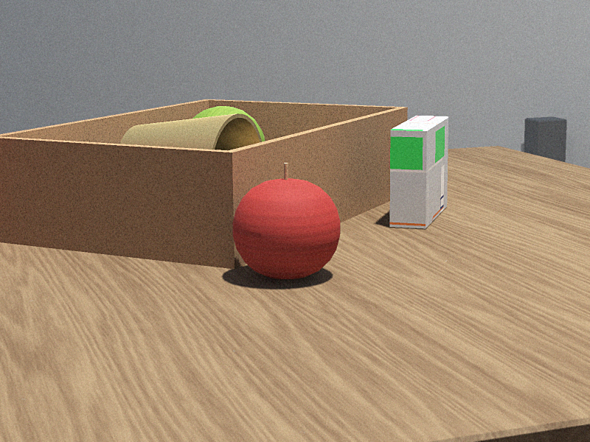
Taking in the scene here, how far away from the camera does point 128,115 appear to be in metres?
0.946

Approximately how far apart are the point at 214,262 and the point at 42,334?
0.165 metres

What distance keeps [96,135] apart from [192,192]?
204mm

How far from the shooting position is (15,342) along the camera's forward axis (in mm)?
582

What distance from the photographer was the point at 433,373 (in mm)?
528

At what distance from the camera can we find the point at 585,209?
2.997 feet

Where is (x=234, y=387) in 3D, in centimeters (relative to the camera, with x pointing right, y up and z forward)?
(-2.7, -7.5, 51.2)

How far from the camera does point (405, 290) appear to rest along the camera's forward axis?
674 millimetres

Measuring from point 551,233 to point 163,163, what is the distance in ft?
0.943

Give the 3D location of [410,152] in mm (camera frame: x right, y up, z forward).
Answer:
(84, 50, 836)

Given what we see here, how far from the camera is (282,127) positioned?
1027 mm

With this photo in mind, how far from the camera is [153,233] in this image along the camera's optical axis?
29.66 inches

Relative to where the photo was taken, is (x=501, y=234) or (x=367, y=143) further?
(x=367, y=143)

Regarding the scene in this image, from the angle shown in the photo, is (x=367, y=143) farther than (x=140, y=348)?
Yes

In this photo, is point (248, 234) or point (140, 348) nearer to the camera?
point (140, 348)

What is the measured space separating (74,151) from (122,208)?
52 mm

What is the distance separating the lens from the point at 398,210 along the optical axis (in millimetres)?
847

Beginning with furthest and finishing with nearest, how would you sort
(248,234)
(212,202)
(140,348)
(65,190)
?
1. (65,190)
2. (212,202)
3. (248,234)
4. (140,348)

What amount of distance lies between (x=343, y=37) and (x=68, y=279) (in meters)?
3.549

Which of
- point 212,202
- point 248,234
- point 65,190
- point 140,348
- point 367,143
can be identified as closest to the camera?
point 140,348

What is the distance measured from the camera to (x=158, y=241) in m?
0.753

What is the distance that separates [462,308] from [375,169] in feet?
0.994

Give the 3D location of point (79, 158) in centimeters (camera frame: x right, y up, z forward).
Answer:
(-14.5, 4.2, 77.0)
